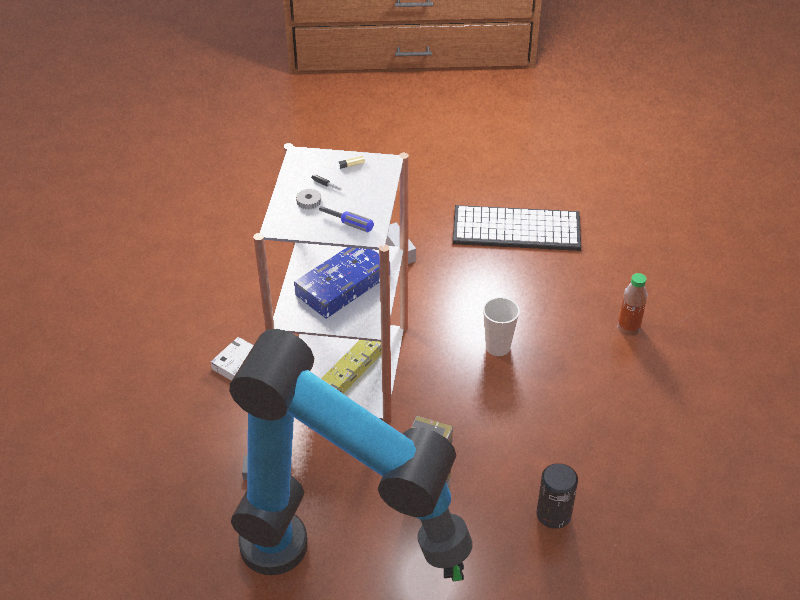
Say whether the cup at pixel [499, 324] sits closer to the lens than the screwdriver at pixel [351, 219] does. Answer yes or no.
No
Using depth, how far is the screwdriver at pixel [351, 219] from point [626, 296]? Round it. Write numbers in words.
Two feet
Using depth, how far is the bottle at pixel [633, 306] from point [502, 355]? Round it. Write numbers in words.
One foot
